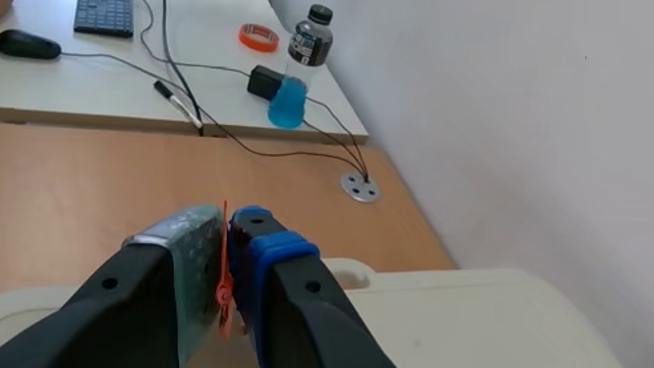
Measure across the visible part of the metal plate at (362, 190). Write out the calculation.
True size ≈ 7.0 cm
Edge pixels: (341, 182), (379, 193)
Size in pixels = sqrt((379 - 341)^2 + (193 - 182)^2) = 40 px
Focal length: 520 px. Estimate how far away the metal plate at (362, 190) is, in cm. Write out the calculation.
Distance from the camera = focal length * true size / size in pixels = 520 * 7.0 / 40 = 91.0 cm
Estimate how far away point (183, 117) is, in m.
0.885
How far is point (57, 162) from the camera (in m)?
0.740
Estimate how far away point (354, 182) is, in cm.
90.9
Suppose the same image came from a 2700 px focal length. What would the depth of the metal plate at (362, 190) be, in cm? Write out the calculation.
Distance from the camera = focal length * true size / size in pixels = 2700 * 7.0 / 40 = 472.5 cm
